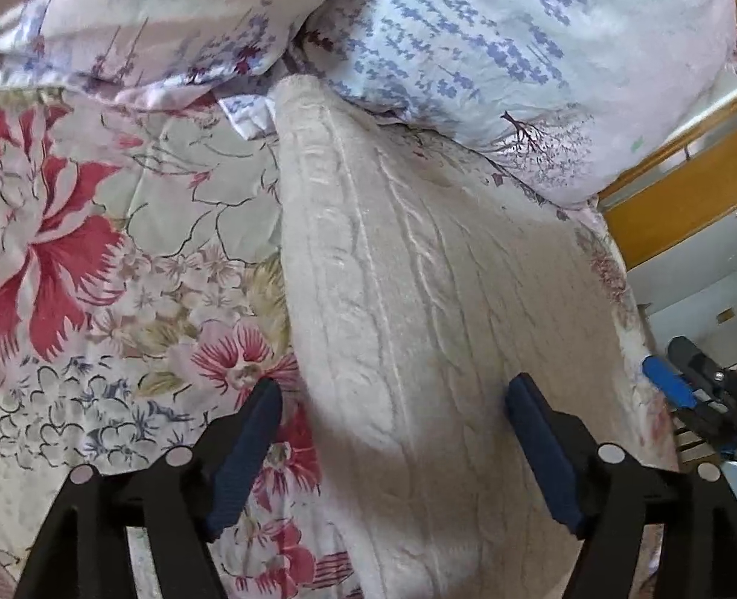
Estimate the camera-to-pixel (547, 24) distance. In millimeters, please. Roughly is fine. 174 mm
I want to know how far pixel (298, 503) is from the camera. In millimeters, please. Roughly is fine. 119 mm
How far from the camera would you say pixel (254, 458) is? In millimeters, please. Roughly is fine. 92 mm
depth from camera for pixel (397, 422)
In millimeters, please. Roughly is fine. 97 mm
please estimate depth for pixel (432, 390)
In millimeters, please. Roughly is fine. 103 mm
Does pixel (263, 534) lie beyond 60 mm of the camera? yes
